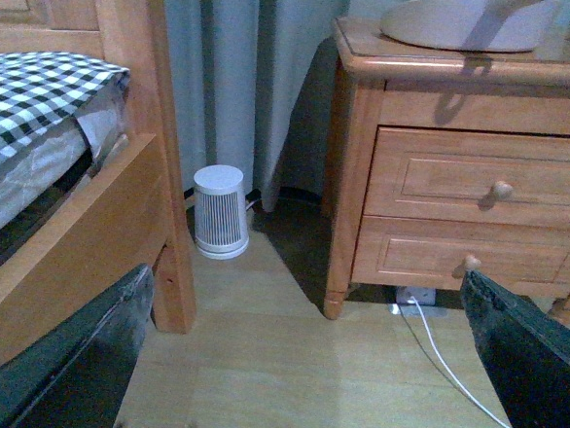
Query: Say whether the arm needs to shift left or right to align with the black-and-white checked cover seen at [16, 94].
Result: Left, that's it.
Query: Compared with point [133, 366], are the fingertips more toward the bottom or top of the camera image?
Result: The fingertips are nearer the top of the camera image than point [133, 366].
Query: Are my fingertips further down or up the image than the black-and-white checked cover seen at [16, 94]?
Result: In the image, the fingertips appear further down.
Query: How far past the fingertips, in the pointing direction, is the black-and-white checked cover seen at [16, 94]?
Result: It's 22.7 centimeters.
